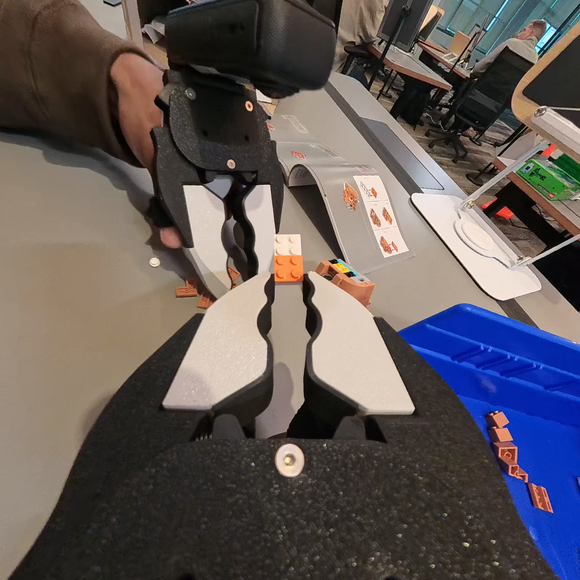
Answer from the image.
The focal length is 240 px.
Answer this for the image: the spot at pixel x=201, y=290 closer to the camera than the spot at pixel x=416, y=394? Yes or no? No
From the camera, how far is the spot at pixel x=115, y=322 in centimeters? 17.6 cm
How far apart, point to point, are the spot at pixel x=470, y=94 and the spot at pixel x=416, y=394 in centimeters? 419.1 cm
Which object has the greater depth, the spot at pixel x=558, y=472 or the spot at pixel x=470, y=94? The spot at pixel x=470, y=94
